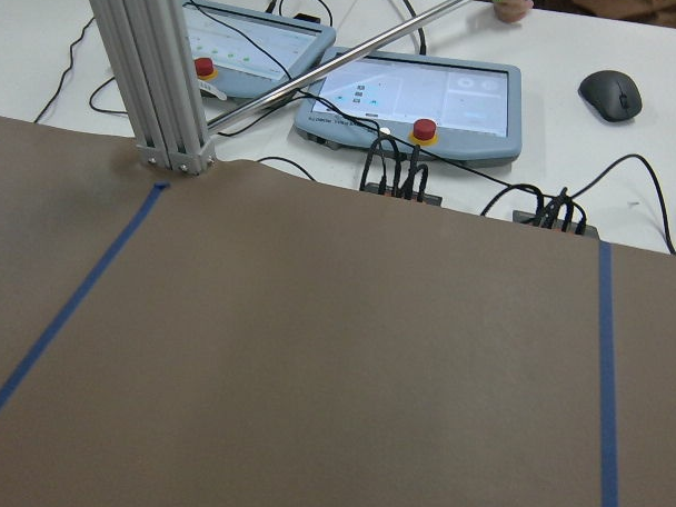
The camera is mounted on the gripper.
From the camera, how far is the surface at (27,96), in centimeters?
70.9

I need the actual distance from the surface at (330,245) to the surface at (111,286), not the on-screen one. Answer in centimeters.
17.1

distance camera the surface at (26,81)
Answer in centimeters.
72.9

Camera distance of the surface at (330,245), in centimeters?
41.4

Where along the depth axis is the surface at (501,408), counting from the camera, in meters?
0.333

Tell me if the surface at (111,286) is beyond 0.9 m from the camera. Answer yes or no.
No

